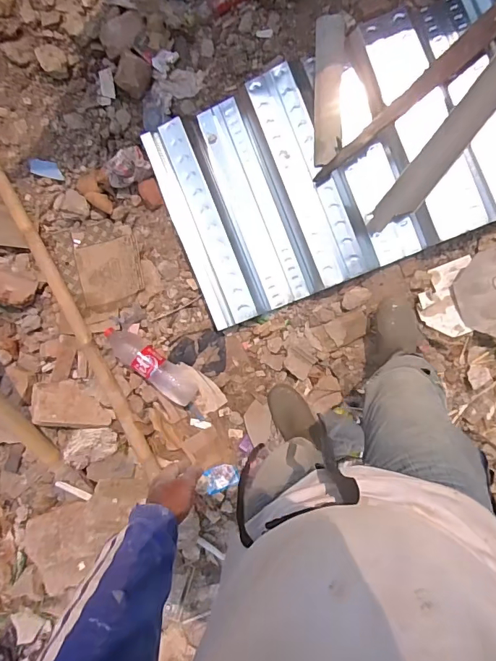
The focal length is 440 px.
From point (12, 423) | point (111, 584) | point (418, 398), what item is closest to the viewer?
point (111, 584)

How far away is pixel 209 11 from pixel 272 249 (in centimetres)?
70.9

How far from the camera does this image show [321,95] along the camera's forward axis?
1187 mm

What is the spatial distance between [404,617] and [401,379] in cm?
51.2

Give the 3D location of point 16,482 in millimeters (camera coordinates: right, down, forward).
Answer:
(-754, 497, 1429)

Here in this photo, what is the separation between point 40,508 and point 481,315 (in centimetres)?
147.2

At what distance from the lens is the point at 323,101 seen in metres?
1.186

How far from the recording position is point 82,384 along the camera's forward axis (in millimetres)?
1347

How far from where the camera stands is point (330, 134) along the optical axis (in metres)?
1.183

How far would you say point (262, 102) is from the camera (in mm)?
1214

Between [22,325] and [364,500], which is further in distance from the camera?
[22,325]

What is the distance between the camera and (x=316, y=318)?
129.8 cm

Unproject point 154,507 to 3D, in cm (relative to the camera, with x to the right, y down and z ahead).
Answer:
(-11.4, 21.5, 53.1)

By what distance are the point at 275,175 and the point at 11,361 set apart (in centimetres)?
101.2

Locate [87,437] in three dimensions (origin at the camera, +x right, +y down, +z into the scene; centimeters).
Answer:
(-48.4, 32.4, 132.2)

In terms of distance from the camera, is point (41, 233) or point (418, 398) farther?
point (41, 233)

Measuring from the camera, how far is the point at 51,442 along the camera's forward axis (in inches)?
54.29

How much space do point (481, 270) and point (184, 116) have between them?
3.078ft

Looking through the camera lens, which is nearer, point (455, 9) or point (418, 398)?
point (418, 398)

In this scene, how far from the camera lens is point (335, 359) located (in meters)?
1.289

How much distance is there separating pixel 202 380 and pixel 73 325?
0.424 meters

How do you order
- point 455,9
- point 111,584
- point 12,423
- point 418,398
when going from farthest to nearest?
point 12,423, point 455,9, point 418,398, point 111,584

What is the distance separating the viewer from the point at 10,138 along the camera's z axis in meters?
1.334
